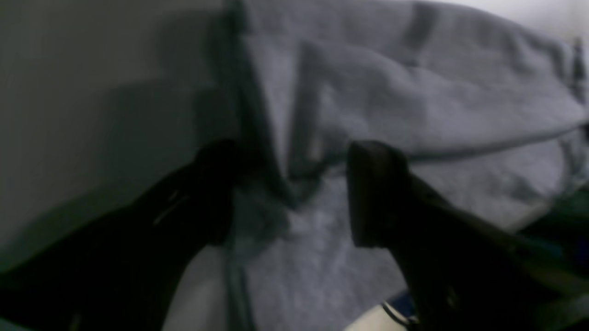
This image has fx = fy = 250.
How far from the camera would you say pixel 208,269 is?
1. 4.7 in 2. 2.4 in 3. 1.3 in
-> 1. 4.7 in
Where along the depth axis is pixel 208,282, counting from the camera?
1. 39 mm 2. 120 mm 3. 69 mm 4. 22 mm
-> 2. 120 mm
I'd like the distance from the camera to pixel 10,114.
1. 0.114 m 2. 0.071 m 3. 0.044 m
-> 2. 0.071 m
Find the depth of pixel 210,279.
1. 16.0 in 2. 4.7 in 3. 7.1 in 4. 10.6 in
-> 2. 4.7 in
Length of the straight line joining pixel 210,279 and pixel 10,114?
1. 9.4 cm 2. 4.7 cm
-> 1. 9.4 cm
